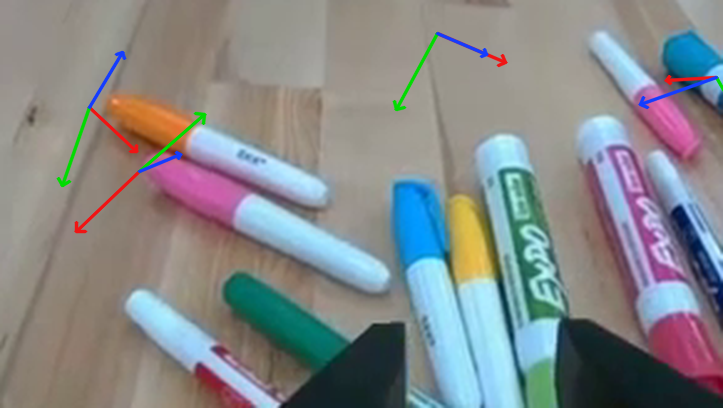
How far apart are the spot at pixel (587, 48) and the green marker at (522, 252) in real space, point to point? 16.2 cm
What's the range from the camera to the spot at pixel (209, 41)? 34.0 cm
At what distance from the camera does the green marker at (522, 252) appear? 22.8 cm
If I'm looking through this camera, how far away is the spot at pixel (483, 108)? 31.5 cm
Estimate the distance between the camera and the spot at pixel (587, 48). 35.6 cm
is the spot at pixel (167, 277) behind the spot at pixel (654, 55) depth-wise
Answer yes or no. no
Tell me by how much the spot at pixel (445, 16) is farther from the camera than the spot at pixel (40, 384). 16.4 cm
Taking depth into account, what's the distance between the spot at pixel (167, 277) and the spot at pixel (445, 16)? 19.6 cm
